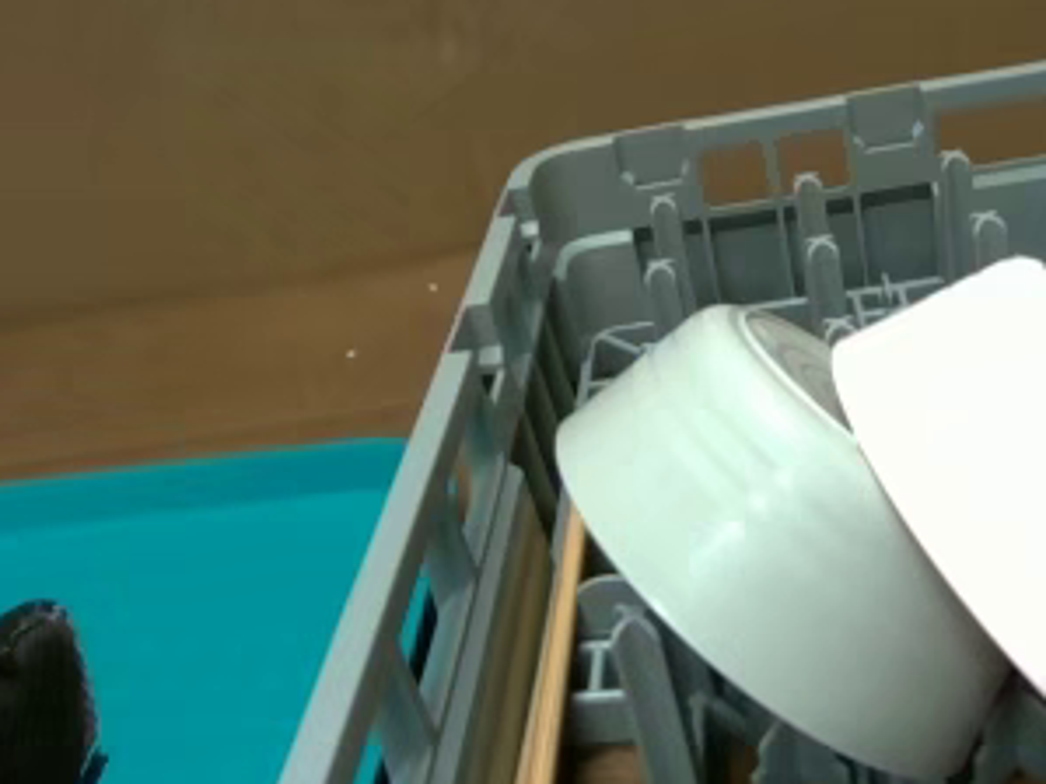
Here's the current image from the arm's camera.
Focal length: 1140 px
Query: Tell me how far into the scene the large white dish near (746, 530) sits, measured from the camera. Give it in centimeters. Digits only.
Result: 22.1
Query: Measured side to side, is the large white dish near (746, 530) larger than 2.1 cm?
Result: Yes.
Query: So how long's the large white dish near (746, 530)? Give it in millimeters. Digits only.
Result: 100
